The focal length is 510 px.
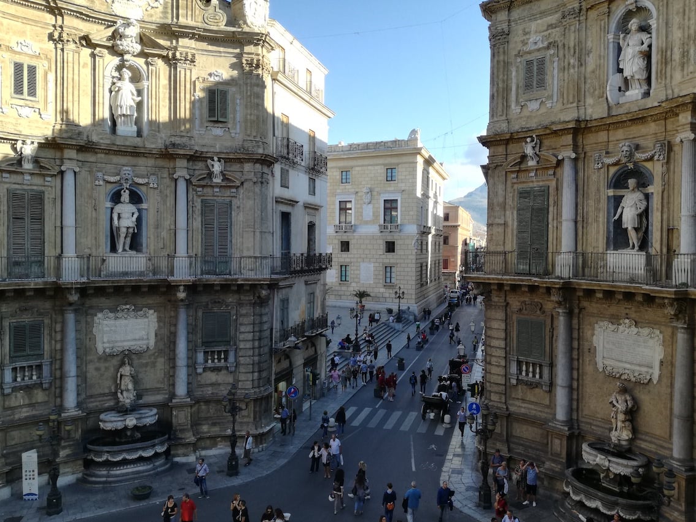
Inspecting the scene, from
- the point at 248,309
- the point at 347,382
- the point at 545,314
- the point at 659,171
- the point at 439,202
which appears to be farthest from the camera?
the point at 439,202

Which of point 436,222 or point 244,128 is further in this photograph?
point 436,222

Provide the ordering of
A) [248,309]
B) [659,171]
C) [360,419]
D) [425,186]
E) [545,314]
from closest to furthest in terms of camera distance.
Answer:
1. [659,171]
2. [545,314]
3. [248,309]
4. [360,419]
5. [425,186]

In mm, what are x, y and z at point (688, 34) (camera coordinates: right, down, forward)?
(8798, -5858, 13271)

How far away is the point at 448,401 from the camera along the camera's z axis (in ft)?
80.1

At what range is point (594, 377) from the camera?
15426mm

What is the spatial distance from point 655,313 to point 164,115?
17.4m

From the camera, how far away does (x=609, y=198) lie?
15.3m

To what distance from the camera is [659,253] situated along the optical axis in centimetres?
1390

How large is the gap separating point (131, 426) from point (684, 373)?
54.6 ft

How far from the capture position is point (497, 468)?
16300 mm

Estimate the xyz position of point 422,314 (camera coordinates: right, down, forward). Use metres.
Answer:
(7.14, 5.12, 49.00)

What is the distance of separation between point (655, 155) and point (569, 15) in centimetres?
540

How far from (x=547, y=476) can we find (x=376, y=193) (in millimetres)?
33952

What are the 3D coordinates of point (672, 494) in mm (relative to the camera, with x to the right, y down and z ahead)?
(7714, 5534, 12208)

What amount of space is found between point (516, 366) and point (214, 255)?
11583 millimetres

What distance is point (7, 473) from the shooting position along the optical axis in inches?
635

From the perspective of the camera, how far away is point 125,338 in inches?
728

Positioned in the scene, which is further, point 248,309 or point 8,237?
point 248,309

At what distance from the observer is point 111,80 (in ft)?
60.0

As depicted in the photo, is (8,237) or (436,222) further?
(436,222)

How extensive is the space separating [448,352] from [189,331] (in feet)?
75.6

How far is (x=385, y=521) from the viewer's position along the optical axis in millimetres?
13180
